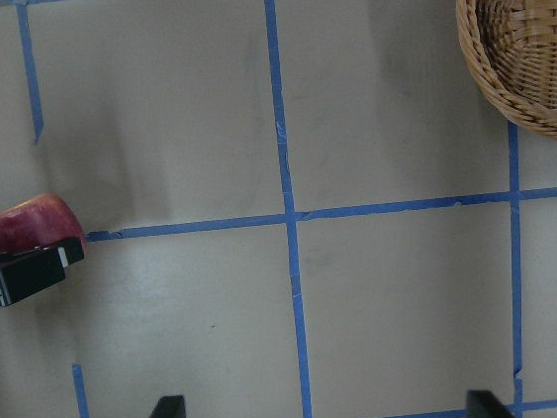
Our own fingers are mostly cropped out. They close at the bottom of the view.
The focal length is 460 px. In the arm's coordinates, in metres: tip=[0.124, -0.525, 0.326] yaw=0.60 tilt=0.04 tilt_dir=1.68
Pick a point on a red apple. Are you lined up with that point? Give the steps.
Red apple: pixel (44, 220)
Where the gripper would land: (295, 269)
Error right in the image ≈ -0.223 m
Error up in the image ≈ 0.060 m
Image right, in the arm's axes = (cos(yaw), sin(yaw)) = (cos(0.60), sin(0.60)) = (0.825, 0.565)
Image up, in the arm's axes = (-sin(yaw), cos(yaw)) = (-0.565, 0.825)
Move = error right × image right + error up × image up = -0.223 × (0.825, 0.565) + 0.060 × (-0.565, 0.825) = (-0.218, -0.076) m
Goal = tip + move = (0.124, -0.525) + (-0.218, -0.076) = (-0.094, -0.601) m
Length of the move = √((-0.218)² + (-0.076)²) = 0.231 m
Lined up (within 0.02 m)? 0.231 ≥ 0.02, so no
